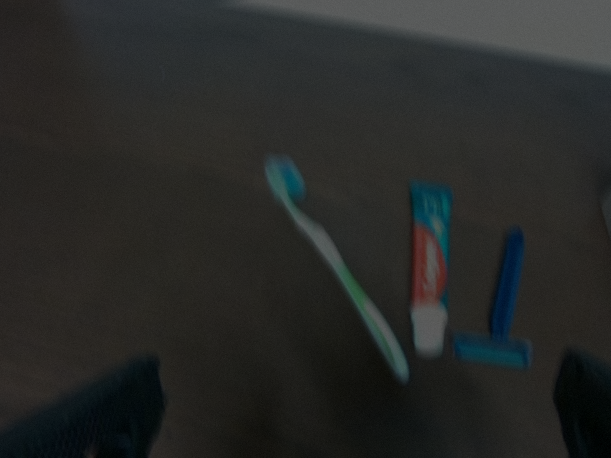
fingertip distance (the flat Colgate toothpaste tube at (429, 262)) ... 17.7 centimetres
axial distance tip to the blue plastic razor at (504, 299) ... 15.0 centimetres
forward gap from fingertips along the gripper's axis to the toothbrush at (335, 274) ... 16.4 centimetres
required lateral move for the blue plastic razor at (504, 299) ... Right
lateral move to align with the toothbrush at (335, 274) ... 1.0 centimetres to the left
